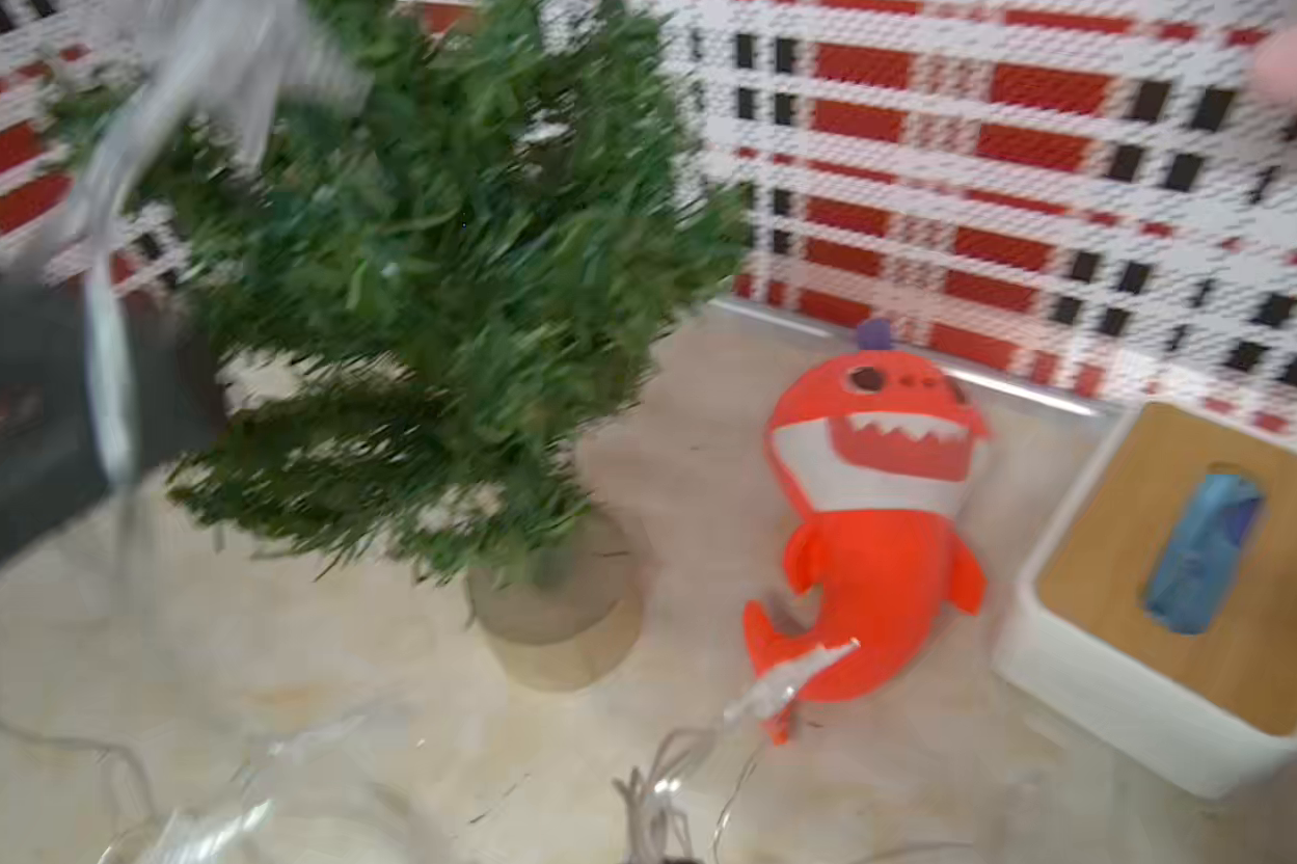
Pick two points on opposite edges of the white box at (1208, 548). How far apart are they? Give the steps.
True size ≈ 18.5 cm
Opposite edges: (1137, 762), (1247, 432)
Apparent size = √((1247 − 1137)² + (762 − 432)²) = 348 px
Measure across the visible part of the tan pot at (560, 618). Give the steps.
True size ≈ 8.9 cm
Opposite edges: (490, 647), (641, 572)
Apparent size = √((641 − 490)² + (647 − 572)²) = 169 px
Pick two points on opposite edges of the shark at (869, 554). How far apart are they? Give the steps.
True size ≈ 18.5 cm
Opposite edges: (851, 700), (895, 350)
Apparent size = √((895 − 851)² + (700 − 350)²) = 353 px
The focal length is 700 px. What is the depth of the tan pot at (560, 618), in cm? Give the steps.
Distance from the camera = focal length × true size / apparent size = 700 × 8.9 / 169 = 36.9 cm
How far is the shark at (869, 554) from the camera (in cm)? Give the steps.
Distance from the camera = focal length × true size / apparent size = 700 × 18.5 / 353 = 36.7 cm
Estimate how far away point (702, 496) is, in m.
0.477
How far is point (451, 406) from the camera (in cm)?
26.2
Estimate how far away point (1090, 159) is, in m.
0.434
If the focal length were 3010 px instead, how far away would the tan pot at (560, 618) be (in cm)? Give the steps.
Distance from the camera = focal length × true size / apparent size = 3010 × 8.9 / 169 = 158.5 cm
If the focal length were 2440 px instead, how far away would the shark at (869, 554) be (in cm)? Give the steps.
Distance from the camera = focal length × true size / apparent size = 2440 × 18.5 / 353 = 127.9 cm
